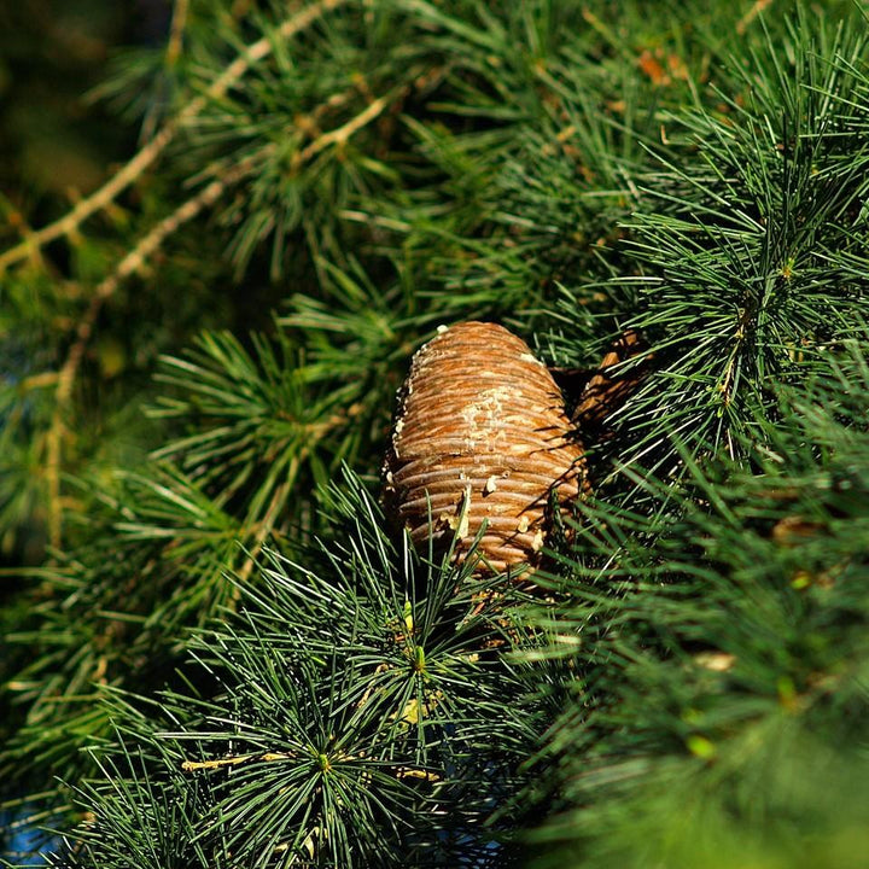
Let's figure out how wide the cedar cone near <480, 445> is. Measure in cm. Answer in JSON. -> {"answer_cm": 6.0}
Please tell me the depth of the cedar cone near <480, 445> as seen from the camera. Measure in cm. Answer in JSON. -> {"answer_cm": 39.5}
